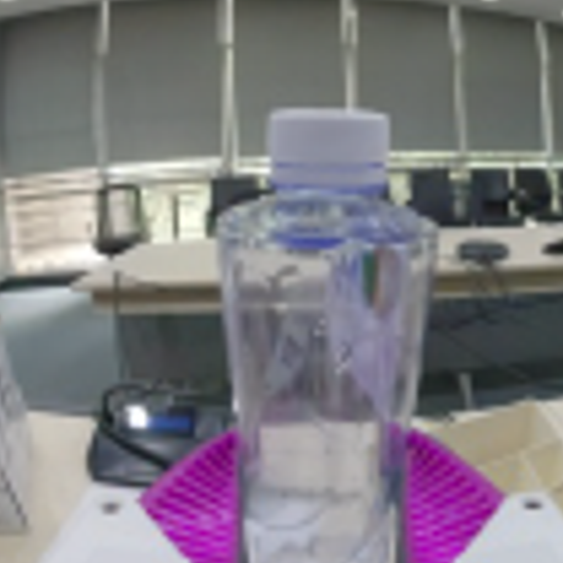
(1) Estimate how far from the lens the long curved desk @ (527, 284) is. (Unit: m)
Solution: approximately 1.59 m
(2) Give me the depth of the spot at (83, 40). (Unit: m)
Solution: approximately 4.35 m
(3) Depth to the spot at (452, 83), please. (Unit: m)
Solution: approximately 5.03 m
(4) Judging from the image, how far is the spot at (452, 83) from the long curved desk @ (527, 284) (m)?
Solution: approximately 4.31 m
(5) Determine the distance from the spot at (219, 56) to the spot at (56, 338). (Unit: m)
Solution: approximately 3.33 m
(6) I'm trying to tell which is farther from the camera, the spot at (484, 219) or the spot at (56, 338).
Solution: the spot at (484, 219)
